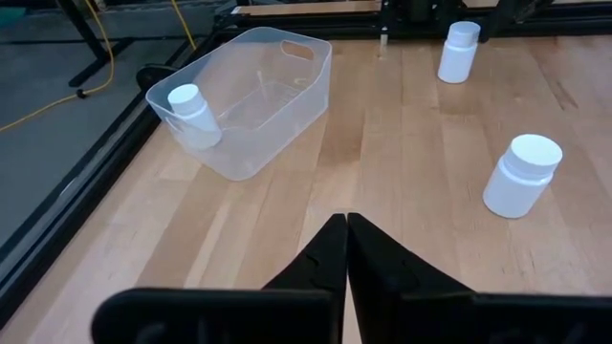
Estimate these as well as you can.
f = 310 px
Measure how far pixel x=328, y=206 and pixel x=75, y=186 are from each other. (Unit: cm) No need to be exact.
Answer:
Approximately 29 centimetres
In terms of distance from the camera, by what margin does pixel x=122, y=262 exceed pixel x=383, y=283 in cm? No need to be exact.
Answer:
Approximately 23 centimetres
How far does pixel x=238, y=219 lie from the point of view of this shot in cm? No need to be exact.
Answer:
Approximately 31 centimetres
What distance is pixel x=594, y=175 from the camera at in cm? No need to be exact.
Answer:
Approximately 30 centimetres
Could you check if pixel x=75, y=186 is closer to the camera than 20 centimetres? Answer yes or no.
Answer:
No
